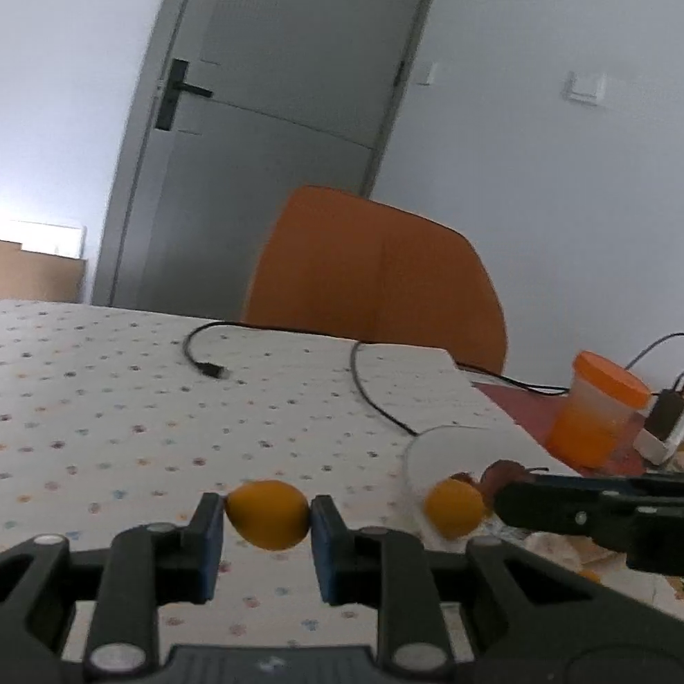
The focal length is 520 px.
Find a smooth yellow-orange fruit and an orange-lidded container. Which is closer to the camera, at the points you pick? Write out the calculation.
Smooth yellow-orange fruit: at (269, 514), depth ≈ 15.1 cm
Orange-lidded container: at (604, 395), depth ≈ 46.5 cm
Depths: 15.1 < 46.5
Closer to the camera: smooth yellow-orange fruit
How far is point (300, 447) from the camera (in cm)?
37.2
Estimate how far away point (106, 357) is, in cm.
40.7
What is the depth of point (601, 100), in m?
0.871
